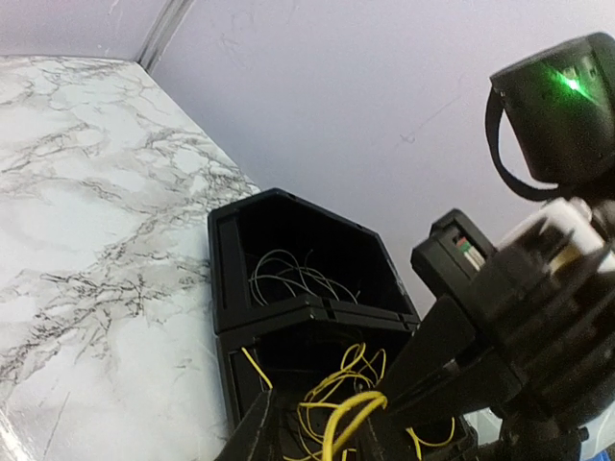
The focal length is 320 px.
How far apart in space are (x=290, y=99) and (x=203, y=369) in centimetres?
36.6

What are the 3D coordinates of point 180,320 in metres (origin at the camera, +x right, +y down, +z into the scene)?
(-0.098, 0.061, 0.220)

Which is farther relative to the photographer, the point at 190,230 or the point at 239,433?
the point at 190,230

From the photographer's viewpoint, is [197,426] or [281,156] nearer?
[197,426]

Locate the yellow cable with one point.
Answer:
(355,416)

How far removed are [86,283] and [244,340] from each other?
118mm

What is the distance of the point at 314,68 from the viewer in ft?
1.327

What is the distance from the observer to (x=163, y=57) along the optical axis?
0.483 m

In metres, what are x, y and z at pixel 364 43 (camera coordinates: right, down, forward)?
(0.067, -0.254, 0.372)

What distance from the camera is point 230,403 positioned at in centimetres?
16.9

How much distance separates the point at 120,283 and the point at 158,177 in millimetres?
140

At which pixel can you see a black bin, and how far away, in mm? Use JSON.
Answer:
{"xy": [224, 288], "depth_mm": 229}

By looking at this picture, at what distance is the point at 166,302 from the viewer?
0.222 metres

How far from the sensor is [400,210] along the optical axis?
0.420 metres

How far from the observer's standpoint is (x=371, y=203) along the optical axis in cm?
43.1

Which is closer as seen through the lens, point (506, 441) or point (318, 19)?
point (506, 441)

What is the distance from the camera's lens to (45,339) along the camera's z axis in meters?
0.141

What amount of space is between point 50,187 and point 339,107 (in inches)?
13.79

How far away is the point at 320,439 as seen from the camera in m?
0.218
